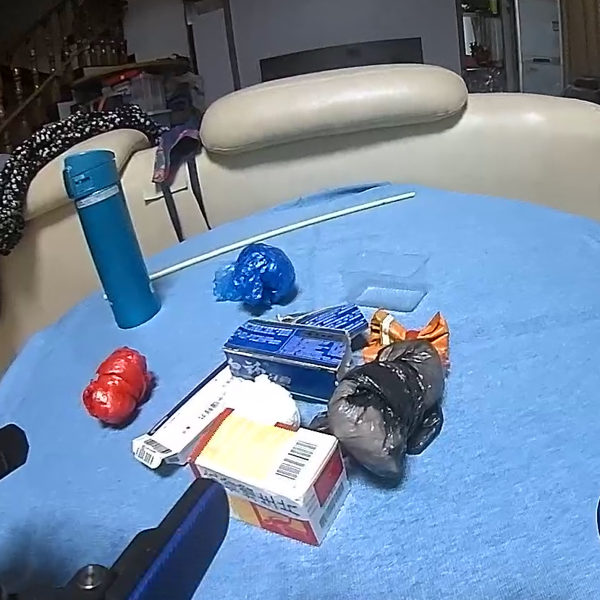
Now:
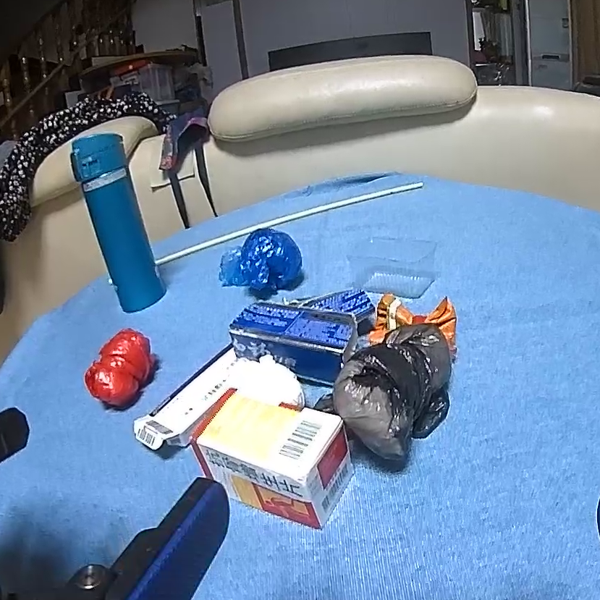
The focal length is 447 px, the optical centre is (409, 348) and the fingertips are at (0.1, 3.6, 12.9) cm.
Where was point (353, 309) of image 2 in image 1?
[346, 325]
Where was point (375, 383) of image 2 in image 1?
[368, 403]
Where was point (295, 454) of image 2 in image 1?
[292, 475]
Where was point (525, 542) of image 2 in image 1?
[518, 556]
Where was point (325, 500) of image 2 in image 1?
[322, 518]
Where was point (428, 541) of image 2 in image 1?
[423, 557]
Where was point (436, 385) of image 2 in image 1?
[429, 401]
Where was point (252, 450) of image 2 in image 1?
[249, 470]
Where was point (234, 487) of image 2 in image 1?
[232, 506]
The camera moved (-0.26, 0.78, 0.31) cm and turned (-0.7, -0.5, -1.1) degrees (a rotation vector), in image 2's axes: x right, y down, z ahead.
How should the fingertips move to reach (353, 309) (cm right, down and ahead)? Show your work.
Same point in image 1: (346, 325)
Lens distortion: small
With the camera's turn undone = (346, 325) rotated by (0.7, 0.5, 1.1) degrees = (350, 318)
Parallax in y = 318 - 309 = 9 px, too small to triangulate
Depth ≈ 36.9 cm
Right of the camera = (x - centre x) * depth / focal length = (353 - 409) * 36.9 / 447 = -4.6 cm
Down from the camera = (y - centre y) * depth / focal length = (309 - 348) * 36.9 / 447 = -3.2 cm
From the fingertips = (right, down, depth) - fingertips = (-4.6, -3.2, 36.9) - (0.1, 3.6, 12.9) = (-4.7, -6.8, 24.0) cm
Would closing now pinch that exact spot? no
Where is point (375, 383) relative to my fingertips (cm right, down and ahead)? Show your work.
Same point in image 1: (368, 403)
Lens distortion: small
With the camera's turn undone = (368, 403) rotated by (0.7, 0.5, 1.1) degrees = (371, 397)
Parallax in y = 397 - 383 = 14 px
Pixels from centre = 397 - 348 = 49 px
Depth = (focal length * move down - pixels from centre * move ahead) / parallax = (447 * 0.78 - 49 * 0.31) / 14 = (348.66 - 15.19) / 14 = 333.47 / 14 = 23.8 cm
Right of the camera = (x - centre x) * depth / focal length = (375 - 409) * 23.8 / 447 = -1.8 cm
Down from the camera = (y - centre y) * depth / focal length = (383 - 348) * 23.8 / 447 = 1.9 cm
From the fingertips = (right, down, depth) - fingertips = (-1.8, 1.9, 23.8) - (0.1, 3.6, 12.9) = (-1.9, -1.7, 10.9) cm
Would closing now pinch that exact spot? no
